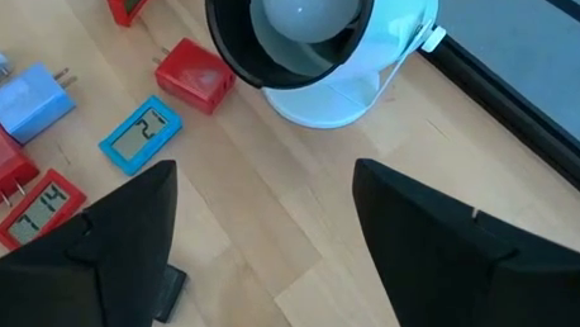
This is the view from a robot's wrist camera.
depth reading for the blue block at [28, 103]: 342 mm
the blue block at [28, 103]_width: 55 mm
